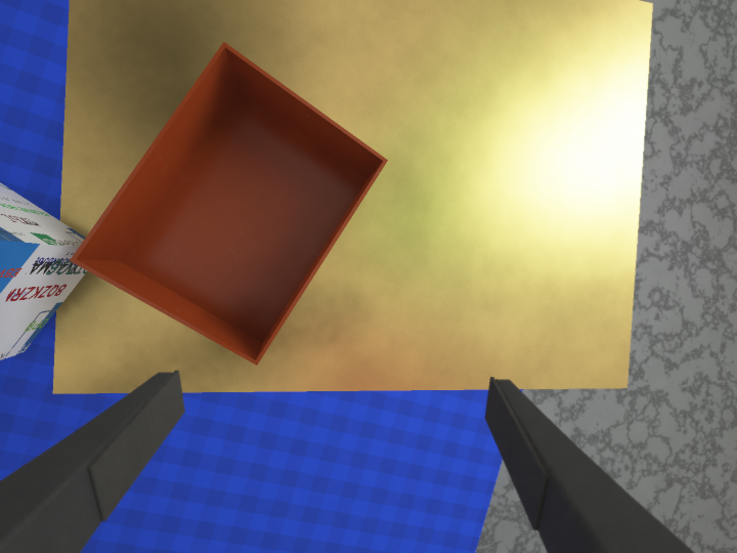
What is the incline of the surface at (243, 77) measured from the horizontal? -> 90 deg.
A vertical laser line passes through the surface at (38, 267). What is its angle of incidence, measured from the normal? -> 90 deg.
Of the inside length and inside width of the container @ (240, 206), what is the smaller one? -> 0.102 m.
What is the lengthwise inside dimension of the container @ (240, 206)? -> 0.133 m.
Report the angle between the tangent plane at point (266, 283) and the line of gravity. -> 90 deg.
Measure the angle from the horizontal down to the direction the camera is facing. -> 79 deg.
